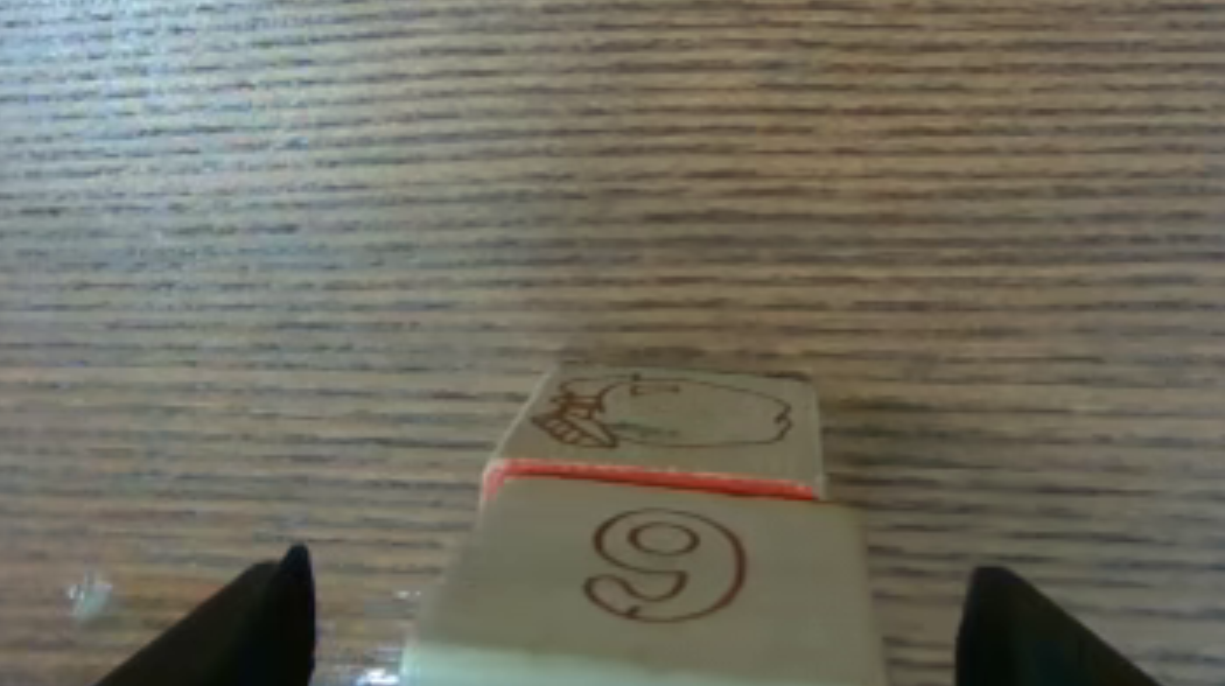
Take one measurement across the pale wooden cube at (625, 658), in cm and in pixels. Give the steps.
Real size ≈ 3.0 cm
Opposite edges: (407, 658), (880, 658)
Size in the image = 880 - 407 = 473 px
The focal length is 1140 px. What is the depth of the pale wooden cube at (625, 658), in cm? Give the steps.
Distance = focal length × real size / size in the image = 1140 × 3.0 / 473 = 7.2 cm
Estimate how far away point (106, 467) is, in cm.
13.8
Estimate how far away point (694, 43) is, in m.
0.121
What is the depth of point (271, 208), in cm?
13.0
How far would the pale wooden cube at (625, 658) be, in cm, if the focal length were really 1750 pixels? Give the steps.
Distance = focal length × real size / size in the image = 1750 × 3.0 / 473 = 11.1 cm
